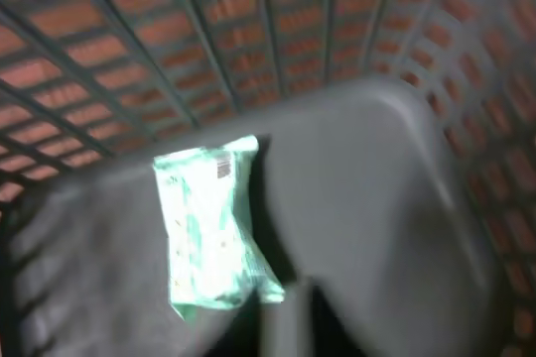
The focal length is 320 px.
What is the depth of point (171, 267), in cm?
23.2
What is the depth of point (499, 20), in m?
0.160
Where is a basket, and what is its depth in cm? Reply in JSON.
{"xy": [411, 59], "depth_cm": 22.8}
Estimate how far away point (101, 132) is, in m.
0.213
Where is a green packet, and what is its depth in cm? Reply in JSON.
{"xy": [211, 228], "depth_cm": 22.9}
